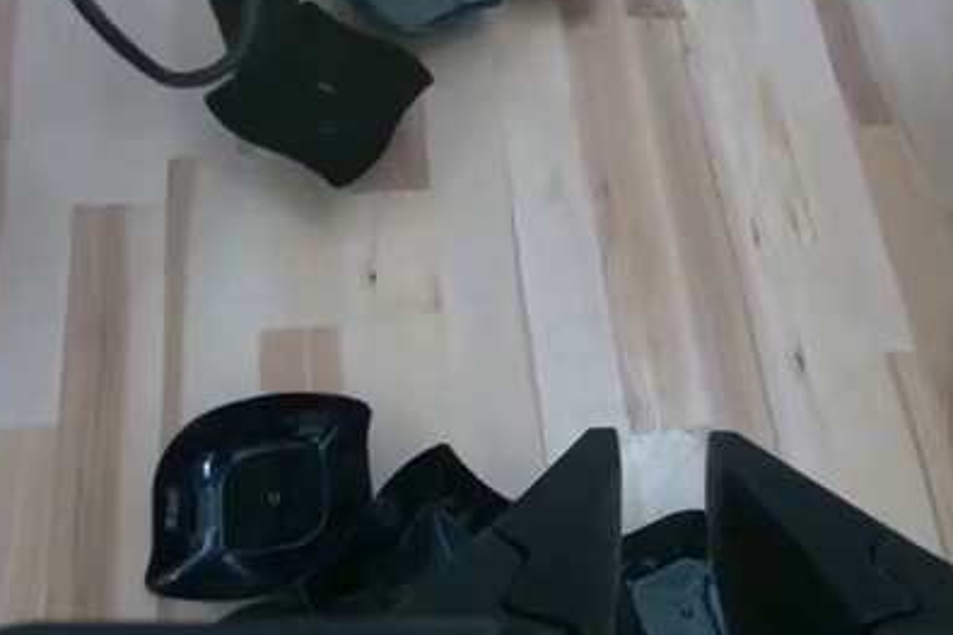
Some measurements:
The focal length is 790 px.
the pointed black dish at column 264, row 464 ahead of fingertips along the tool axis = 8.0 in
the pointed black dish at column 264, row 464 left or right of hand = left
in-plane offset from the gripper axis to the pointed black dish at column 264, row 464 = left by 6.0 in and down by 4.8 in
